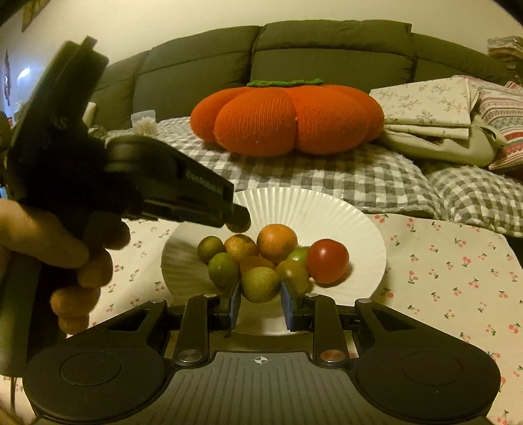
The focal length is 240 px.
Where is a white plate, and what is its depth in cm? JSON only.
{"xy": [342, 209], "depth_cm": 27.3}
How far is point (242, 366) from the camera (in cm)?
5.4
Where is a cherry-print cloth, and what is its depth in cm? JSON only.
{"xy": [458, 261], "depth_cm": 22.3}
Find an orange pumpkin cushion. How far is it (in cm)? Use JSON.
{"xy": [288, 120], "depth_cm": 31.6}
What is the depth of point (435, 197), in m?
0.299
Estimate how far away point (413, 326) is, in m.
0.064
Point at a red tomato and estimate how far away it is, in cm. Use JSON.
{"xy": [328, 260], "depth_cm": 19.5}
